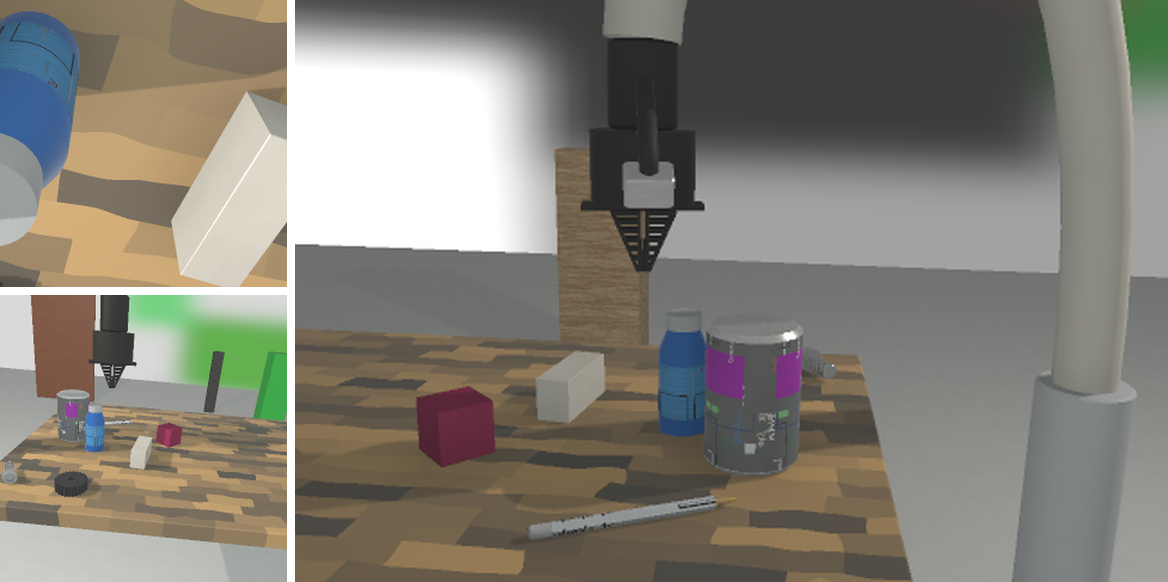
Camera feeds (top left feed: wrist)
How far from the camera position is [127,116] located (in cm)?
23.3

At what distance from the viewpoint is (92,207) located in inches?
10.29

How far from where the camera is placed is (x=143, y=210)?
264 mm

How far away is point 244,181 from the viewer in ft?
0.686

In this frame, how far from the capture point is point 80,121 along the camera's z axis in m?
0.233

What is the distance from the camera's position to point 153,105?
0.231 m

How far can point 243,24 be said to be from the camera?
0.213m
